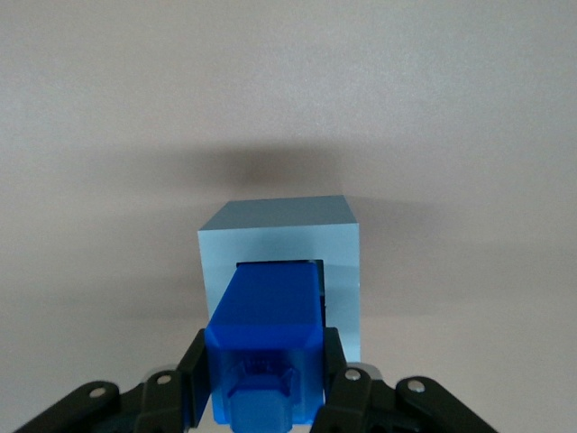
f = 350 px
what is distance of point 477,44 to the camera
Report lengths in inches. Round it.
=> 9
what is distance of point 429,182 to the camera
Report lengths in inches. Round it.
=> 10
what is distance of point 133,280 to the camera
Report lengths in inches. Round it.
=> 11
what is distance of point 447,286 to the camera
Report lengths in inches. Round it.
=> 11
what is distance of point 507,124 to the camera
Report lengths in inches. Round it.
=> 10
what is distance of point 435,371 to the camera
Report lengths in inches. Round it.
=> 12
